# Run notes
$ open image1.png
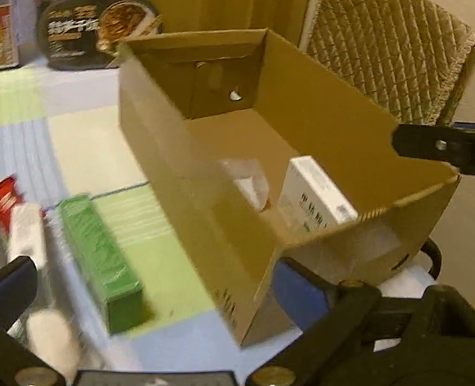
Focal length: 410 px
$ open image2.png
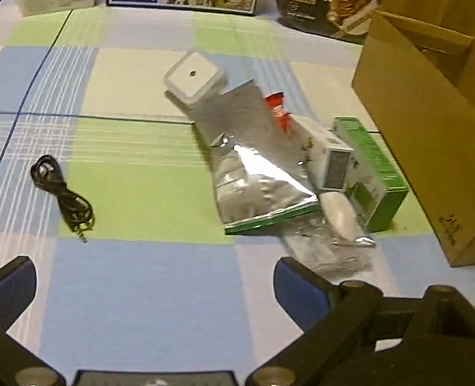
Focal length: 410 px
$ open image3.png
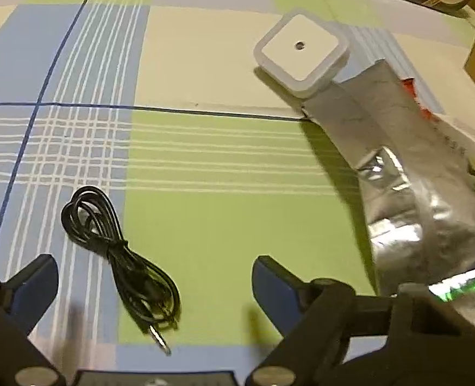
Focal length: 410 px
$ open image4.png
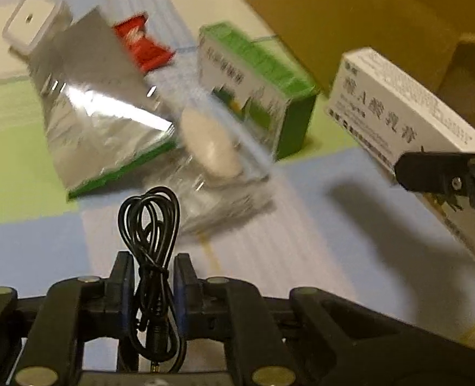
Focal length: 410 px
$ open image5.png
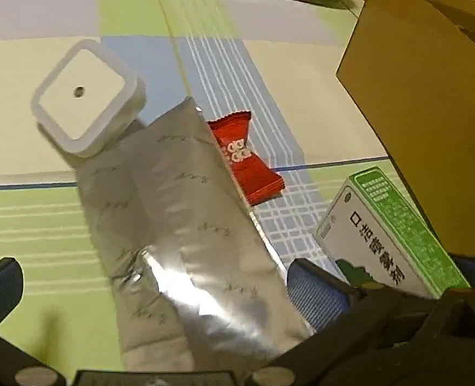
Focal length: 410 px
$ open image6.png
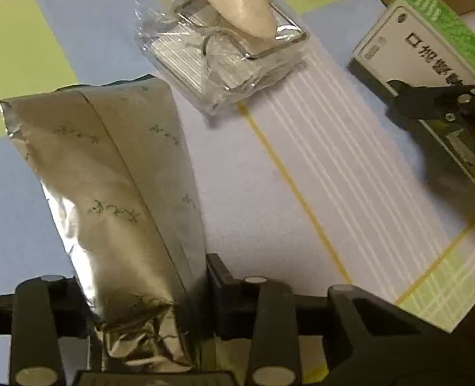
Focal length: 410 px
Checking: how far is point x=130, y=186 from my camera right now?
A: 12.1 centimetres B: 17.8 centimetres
A
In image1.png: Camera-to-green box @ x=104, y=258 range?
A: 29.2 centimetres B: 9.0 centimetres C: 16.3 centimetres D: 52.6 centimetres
A
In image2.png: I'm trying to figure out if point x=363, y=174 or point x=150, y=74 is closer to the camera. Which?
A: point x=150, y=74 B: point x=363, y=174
B
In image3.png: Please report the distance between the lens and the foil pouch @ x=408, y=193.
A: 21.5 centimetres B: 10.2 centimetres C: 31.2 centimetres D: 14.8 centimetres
A
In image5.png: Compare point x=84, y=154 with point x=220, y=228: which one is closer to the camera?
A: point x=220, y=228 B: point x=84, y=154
A
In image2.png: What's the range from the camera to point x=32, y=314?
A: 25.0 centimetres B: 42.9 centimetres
A
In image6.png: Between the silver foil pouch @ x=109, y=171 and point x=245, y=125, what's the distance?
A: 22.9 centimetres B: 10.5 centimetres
B
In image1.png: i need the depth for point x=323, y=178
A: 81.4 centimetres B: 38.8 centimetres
B
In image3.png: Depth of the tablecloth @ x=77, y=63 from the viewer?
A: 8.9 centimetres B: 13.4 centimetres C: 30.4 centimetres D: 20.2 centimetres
C
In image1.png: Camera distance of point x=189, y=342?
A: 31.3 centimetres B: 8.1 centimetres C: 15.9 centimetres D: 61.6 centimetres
A
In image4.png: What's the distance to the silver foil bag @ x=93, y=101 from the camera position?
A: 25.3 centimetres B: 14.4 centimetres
A
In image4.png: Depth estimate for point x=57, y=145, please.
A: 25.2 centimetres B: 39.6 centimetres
A
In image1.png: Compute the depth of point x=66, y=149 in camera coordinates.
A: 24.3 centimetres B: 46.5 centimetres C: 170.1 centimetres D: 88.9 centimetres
B
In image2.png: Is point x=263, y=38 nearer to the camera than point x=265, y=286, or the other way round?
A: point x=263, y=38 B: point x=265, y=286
B
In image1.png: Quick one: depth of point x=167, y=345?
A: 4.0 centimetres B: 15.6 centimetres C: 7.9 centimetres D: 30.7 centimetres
D
